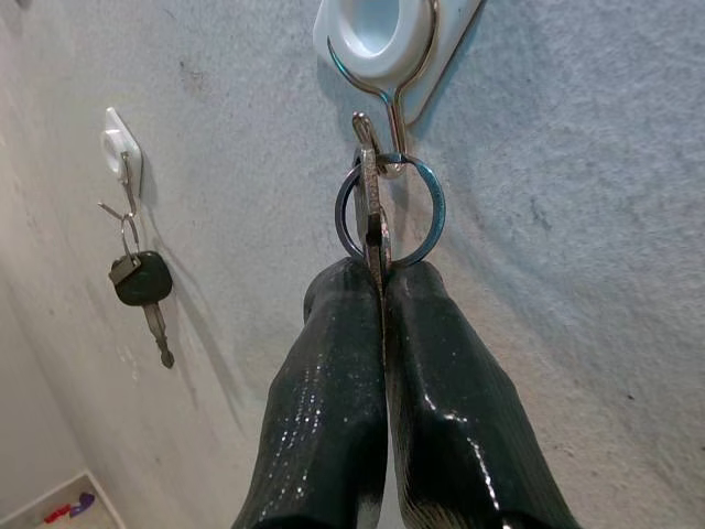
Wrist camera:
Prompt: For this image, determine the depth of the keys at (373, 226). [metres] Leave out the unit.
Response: 0.106

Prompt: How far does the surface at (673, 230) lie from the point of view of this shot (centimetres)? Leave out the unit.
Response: 8.1

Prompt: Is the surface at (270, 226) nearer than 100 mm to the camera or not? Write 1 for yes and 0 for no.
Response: 0

